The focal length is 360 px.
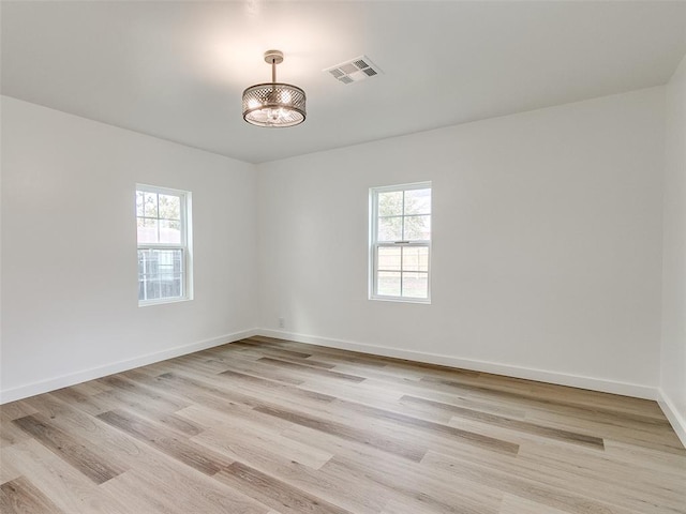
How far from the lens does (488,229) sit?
3.71m

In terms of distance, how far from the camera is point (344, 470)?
208 cm

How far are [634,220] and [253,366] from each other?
390cm

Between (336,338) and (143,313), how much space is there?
2314 mm

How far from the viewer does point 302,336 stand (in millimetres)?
5055

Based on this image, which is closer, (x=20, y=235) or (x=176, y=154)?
(x=20, y=235)

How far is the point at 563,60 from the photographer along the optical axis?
2.52m

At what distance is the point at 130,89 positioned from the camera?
2943mm

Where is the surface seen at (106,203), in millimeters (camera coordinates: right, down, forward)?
(-2433, -546, 3703)

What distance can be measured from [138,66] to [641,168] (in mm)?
4056

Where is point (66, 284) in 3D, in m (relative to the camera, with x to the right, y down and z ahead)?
(-2.61, 0.26, 3.41)

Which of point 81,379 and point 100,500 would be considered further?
point 81,379

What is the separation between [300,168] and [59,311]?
10.4ft

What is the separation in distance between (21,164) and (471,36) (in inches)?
147

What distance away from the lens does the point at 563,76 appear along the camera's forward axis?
276 centimetres

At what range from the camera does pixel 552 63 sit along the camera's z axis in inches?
101

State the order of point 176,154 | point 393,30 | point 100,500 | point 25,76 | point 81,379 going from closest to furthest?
point 100,500
point 393,30
point 25,76
point 81,379
point 176,154

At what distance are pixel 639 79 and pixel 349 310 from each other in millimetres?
3554

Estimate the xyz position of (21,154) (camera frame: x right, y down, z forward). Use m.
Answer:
(-2.78, -0.89, 3.12)

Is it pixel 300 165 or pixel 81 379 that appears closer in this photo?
pixel 81 379

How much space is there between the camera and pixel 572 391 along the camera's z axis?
321cm

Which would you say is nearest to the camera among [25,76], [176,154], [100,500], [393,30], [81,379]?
[100,500]

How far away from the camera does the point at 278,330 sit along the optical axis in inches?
209
